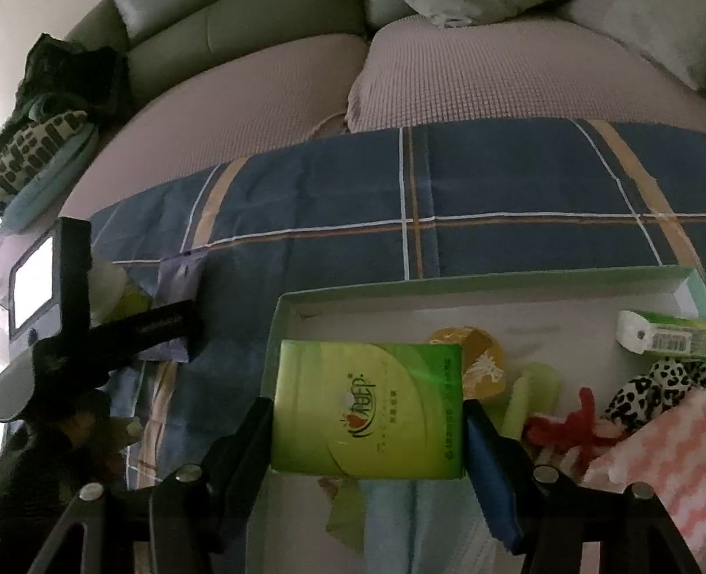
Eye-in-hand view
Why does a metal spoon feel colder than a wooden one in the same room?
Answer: Metal conducts heat away from your hand faster than wood does.
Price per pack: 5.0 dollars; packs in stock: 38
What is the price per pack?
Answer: The price per pack is 5.0 dollars.
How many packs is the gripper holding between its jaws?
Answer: Just one
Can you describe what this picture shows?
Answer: A black gripper holds a green pack above an open box of small items, which sits on a dark plaid cloth in front of a sofa.
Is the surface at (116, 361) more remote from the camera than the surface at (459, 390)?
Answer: Yep
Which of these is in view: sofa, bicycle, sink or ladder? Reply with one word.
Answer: Sofa
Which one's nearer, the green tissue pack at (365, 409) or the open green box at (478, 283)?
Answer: The green tissue pack
